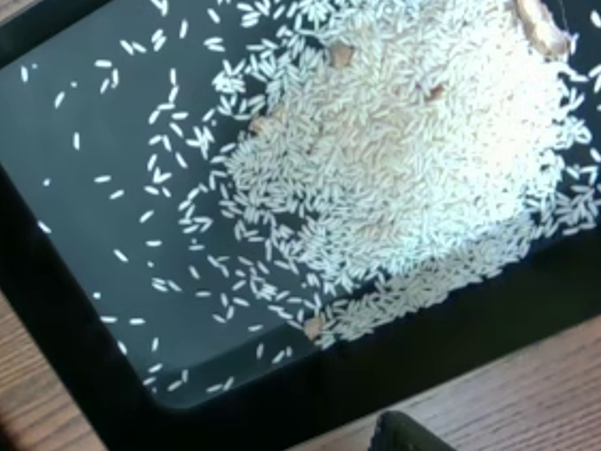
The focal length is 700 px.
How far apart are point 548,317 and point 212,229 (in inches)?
5.09

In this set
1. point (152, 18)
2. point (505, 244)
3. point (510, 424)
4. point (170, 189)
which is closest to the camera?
point (152, 18)

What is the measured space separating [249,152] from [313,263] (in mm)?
54

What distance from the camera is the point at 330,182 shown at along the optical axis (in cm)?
28.0

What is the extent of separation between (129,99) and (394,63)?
0.331ft

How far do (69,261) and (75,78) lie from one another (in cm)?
7.7

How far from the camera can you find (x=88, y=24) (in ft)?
0.821

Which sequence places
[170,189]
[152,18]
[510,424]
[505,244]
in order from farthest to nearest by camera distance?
1. [510,424]
2. [505,244]
3. [170,189]
4. [152,18]

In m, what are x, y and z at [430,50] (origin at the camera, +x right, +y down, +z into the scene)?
(0.047, -0.065, 0.268)

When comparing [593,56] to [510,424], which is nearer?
[593,56]

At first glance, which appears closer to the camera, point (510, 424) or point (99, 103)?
point (99, 103)

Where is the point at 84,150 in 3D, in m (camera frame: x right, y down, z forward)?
(-0.086, -0.030, 0.266)

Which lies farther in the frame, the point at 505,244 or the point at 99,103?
the point at 505,244

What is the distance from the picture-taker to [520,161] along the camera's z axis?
0.937ft

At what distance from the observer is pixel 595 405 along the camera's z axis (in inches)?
13.00

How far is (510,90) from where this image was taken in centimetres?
27.6

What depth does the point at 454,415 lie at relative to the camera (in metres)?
0.325

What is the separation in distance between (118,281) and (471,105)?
15.5cm

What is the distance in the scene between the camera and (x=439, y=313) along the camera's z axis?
30.0cm

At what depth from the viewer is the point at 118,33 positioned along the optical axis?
253mm

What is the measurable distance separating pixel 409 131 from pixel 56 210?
5.63 inches

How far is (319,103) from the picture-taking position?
0.269m

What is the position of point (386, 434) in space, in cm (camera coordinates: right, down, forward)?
(1.0, 2.7, 9.3)
